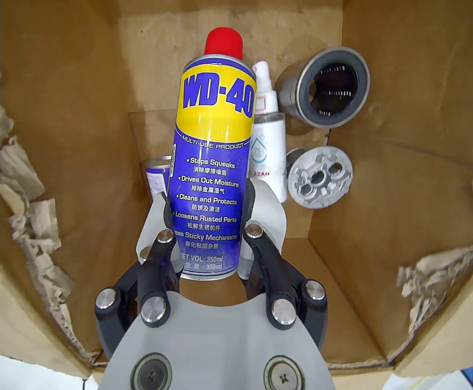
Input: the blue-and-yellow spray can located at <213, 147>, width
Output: 2.2 in.
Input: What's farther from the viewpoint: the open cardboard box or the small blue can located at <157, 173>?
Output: The small blue can.
